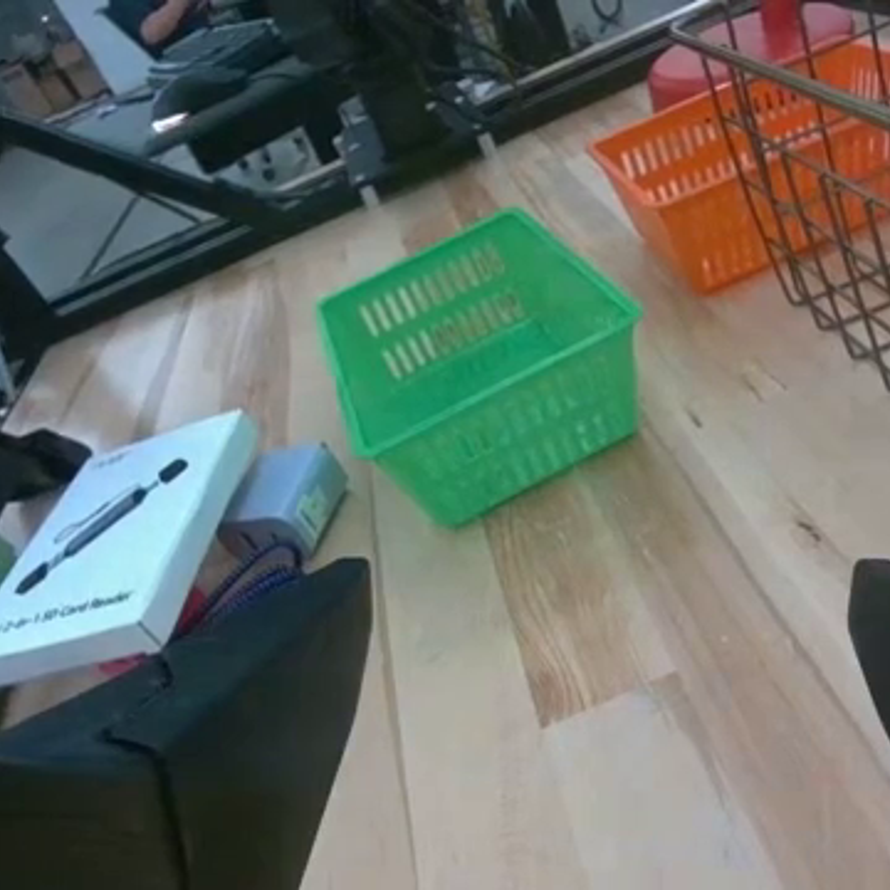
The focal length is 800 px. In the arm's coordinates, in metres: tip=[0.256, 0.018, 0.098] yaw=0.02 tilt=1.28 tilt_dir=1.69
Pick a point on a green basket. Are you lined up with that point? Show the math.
Green basket: pixel (480, 334)
Where the gripper would land if lowered vertically: below the image
Error right in the image ≈ -0.077 m
Error up in the image ≈ 0.290 m
Image right, in the arm's axes = (cos(yaw), sin(yaw)) = (cos(0.02), sin(0.02)) = (1.000, 0.020)
Image up, in the arm's axes = (-sin(yaw), cos(yaw)) = (-0.020, 1.000)
Move = error right × image right + error up × image up = -0.077 × (1.000, 0.020) + 0.290 × (-0.020, 1.000) = (-0.083, 0.288) m
Goal = tip + move = (0.256, 0.018) + (-0.083, 0.288) = (0.173, 0.306) m
Distance to move = √((-0.083)² + 0.288²) = 0.300 m
Lined up (within 0.02 m)? 0.300 ≥ 0.02, so no
